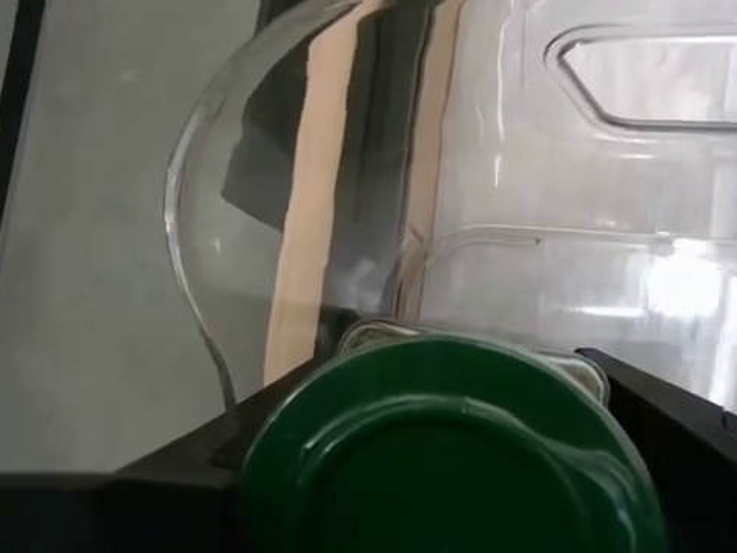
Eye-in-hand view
Robot, how far are your fingertips from the lid seen at <439, 447>? Approximately 2 inches.
